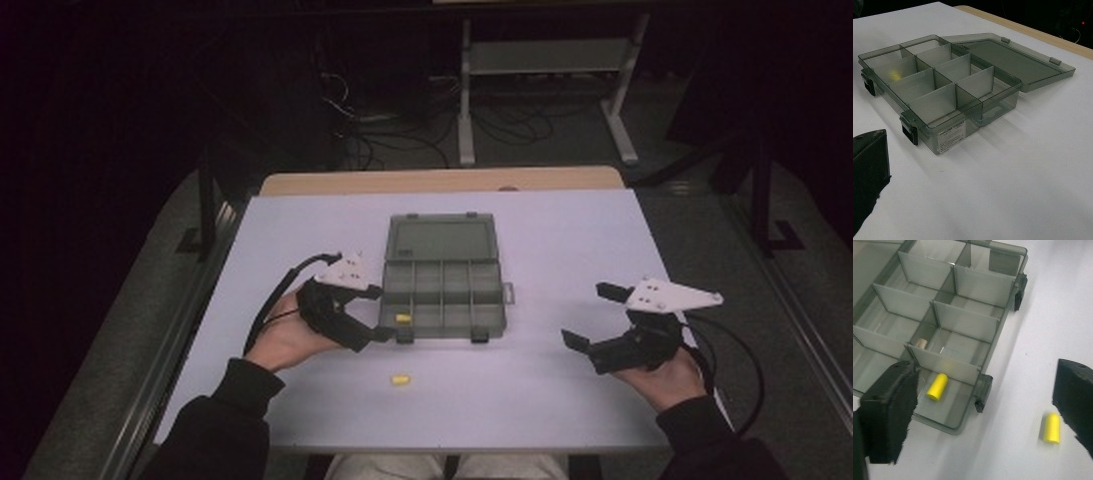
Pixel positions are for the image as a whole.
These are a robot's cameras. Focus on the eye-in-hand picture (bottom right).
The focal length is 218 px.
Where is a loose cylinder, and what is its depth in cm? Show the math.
Location: (1052, 428)
Edges: (1051, 413), (1051, 442)
Size in the image = 442 - 413 = 29 px
Actual size ≈ 2.4 cm
Depth = focal length × actual size / size in the image = 218 × 2.4 / 29 = 18.0 cm
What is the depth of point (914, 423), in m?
0.192
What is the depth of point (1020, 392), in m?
0.203
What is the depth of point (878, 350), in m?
0.218
